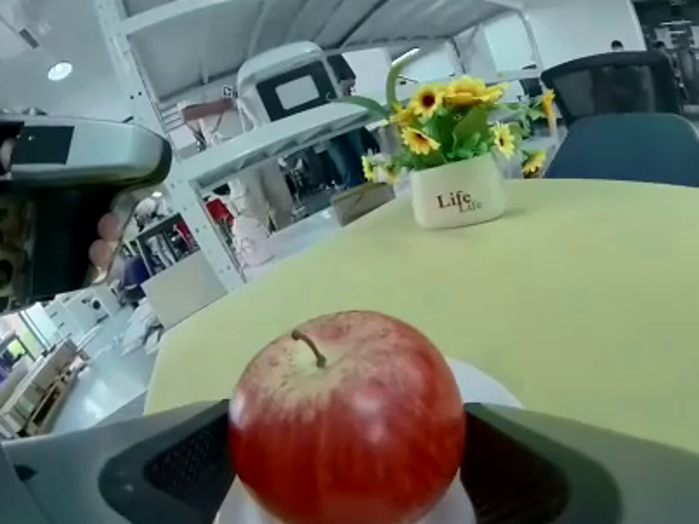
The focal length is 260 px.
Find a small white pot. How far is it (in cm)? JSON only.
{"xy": [462, 203], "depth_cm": 28.5}
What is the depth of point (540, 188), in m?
0.312
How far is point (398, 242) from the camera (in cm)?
33.4
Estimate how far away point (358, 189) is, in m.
0.860
